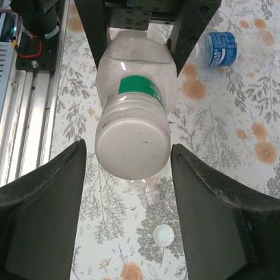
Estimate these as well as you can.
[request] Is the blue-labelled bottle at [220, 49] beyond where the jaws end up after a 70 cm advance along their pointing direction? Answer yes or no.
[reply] no
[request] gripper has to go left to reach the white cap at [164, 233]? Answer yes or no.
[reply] no
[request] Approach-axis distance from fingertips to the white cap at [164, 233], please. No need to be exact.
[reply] 5 cm
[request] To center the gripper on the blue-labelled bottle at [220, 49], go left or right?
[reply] right
